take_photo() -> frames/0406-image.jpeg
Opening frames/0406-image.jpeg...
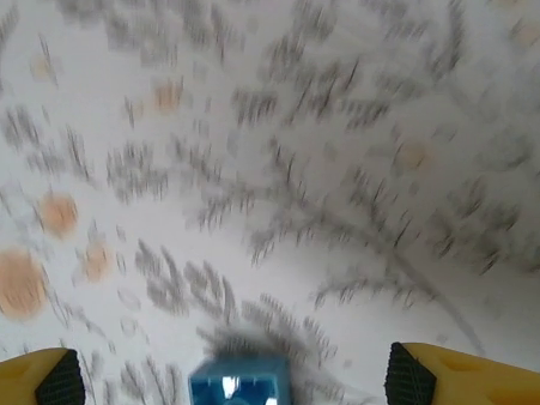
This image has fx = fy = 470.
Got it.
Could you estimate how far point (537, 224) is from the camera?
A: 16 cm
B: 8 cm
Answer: A
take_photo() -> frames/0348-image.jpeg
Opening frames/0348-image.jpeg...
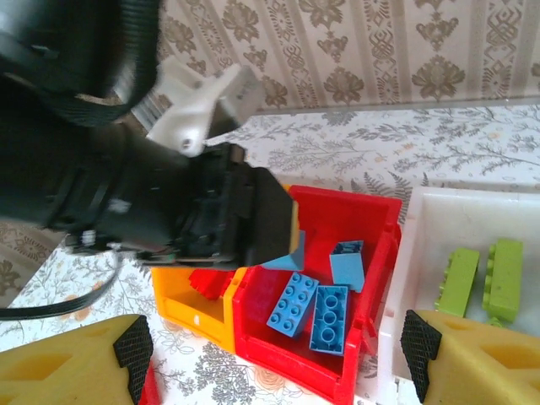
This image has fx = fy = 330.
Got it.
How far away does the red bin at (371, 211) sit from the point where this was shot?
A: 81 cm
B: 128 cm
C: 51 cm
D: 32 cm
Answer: D
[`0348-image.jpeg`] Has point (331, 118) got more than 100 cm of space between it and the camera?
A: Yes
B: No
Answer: B
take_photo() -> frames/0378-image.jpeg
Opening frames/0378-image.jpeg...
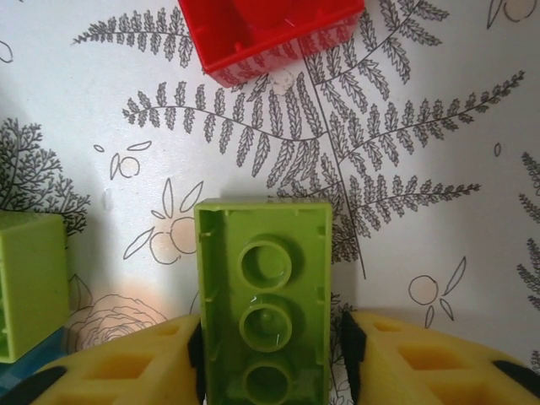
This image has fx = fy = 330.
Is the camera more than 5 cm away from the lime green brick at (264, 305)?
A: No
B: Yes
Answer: B
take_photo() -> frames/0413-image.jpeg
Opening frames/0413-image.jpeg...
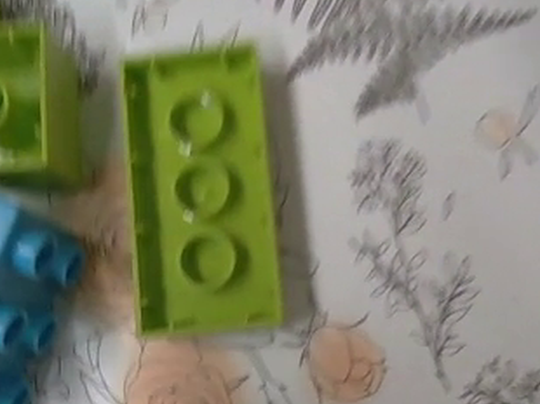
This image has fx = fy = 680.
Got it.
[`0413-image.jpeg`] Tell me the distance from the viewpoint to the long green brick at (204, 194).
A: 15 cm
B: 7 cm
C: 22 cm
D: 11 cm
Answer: A
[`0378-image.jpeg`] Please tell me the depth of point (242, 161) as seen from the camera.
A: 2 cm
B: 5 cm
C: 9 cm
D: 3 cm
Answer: C
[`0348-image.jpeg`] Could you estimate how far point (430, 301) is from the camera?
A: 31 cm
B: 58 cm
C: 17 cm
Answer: A
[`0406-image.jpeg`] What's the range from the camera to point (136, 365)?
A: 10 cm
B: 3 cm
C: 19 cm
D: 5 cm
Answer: C
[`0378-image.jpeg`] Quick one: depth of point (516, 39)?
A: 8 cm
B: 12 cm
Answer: A
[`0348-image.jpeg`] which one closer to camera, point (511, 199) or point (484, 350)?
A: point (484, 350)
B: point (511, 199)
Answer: A
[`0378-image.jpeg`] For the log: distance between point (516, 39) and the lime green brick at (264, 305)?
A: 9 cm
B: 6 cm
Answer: A
